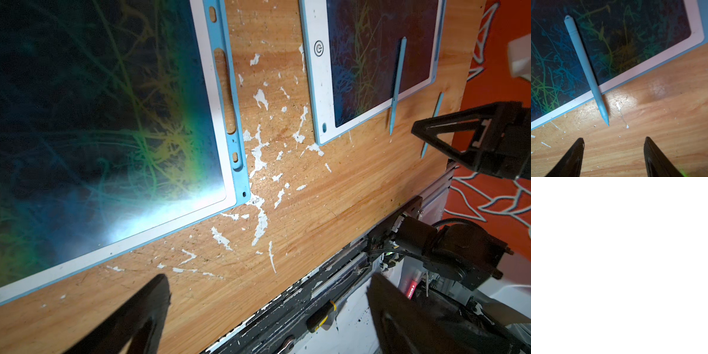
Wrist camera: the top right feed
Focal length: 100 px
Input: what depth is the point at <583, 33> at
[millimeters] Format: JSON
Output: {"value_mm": 96}
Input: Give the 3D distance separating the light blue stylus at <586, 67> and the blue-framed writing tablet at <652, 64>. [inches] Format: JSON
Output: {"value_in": 2.8}
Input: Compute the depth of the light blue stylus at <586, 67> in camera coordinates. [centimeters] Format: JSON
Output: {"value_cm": 10.7}
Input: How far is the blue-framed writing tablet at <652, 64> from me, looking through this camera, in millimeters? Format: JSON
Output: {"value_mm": 107}
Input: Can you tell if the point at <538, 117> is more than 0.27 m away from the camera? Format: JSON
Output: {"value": false}
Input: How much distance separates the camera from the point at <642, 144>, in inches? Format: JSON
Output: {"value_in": 6.0}
